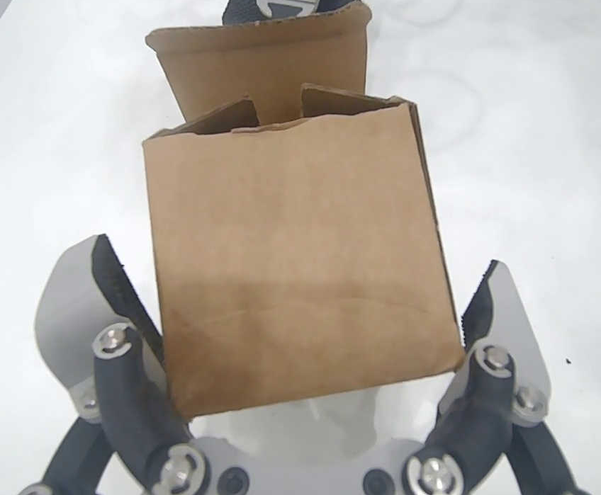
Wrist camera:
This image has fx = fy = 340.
**Next: the spot at pixel column 431, row 383 or the spot at pixel column 200, row 179, which is closer to the camera? Reply in plain English.**
Of the spot at pixel column 431, row 383 and the spot at pixel column 200, row 179, the camera is closer to the spot at pixel column 200, row 179.

**How far is the spot at pixel column 485, row 304 from me, looking through this camera? Reply in plain English.**
The depth of the spot at pixel column 485, row 304 is 4.0 in.

**So how far is the spot at pixel column 139, row 266 from the spot at pixel column 200, row 179? Reply in plain English.**
The segment joining the spot at pixel column 139, row 266 and the spot at pixel column 200, row 179 has a length of 4.4 in.

**So how far away from us is the spot at pixel column 172, row 253 in this picture? Reply in plain English.**
The z-distance from the camera to the spot at pixel column 172, row 253 is 3.7 in.

**How distant is the spot at pixel column 485, row 304 from the spot at pixel column 172, row 253? Reply in plain English.**
The segment joining the spot at pixel column 172, row 253 and the spot at pixel column 485, row 304 has a length of 3.7 in.

**the depth at the spot at pixel column 139, row 266? Reply in plain English.**
The spot at pixel column 139, row 266 sits 7.3 in from the camera.

